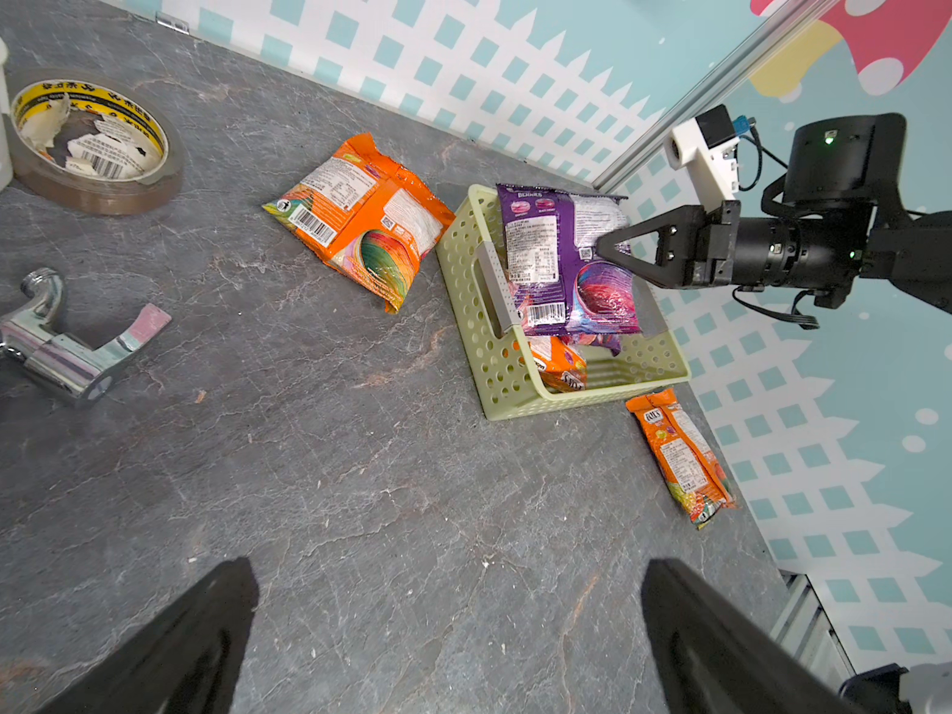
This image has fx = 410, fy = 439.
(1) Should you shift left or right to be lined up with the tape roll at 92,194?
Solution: Easy: left.
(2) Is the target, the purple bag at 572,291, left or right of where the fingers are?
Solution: Right for the purple bag at 572,291.
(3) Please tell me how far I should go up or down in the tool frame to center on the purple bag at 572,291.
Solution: Go 3.9 centimeters down.
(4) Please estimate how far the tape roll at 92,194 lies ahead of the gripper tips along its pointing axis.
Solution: It's 21.1 centimeters.
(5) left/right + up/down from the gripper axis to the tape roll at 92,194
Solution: It's 22.0 centimeters left and 5.6 centimeters up.
